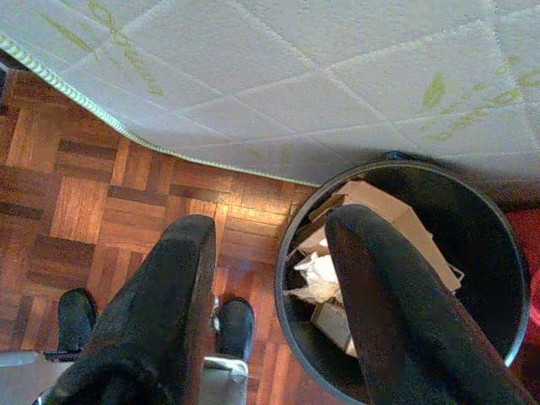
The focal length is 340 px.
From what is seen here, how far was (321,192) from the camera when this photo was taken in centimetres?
41.8

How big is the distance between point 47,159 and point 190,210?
315 mm

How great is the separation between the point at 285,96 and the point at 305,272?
0.345 metres

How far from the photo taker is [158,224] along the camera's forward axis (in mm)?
691

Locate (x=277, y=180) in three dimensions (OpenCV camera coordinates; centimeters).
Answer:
(1.5, -3.9, 71.1)

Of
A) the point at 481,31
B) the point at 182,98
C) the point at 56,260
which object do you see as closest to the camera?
the point at 481,31

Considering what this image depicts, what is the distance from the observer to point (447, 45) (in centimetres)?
20.3

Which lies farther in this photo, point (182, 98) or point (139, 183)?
point (139, 183)

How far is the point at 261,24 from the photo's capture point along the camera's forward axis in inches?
8.51

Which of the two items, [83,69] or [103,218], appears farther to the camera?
[103,218]

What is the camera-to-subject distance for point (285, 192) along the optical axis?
70.7 centimetres

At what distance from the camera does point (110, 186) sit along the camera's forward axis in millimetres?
697

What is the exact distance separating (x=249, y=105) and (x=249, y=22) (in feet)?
0.448

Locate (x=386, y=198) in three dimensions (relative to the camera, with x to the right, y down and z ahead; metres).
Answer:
(0.165, 0.000, 0.487)

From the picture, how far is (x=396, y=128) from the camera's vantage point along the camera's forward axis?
0.345 meters

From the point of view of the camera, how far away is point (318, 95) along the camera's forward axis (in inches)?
11.82

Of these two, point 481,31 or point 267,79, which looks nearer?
point 481,31

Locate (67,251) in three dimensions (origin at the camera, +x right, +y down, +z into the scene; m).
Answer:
(-0.408, 0.105, 0.683)

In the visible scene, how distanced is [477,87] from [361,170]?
0.598ft

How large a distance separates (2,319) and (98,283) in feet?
0.636

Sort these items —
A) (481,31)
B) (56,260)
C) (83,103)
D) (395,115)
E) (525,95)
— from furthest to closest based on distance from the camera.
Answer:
(56,260), (83,103), (395,115), (525,95), (481,31)

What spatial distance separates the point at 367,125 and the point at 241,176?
1.290 feet

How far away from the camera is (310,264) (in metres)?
0.561
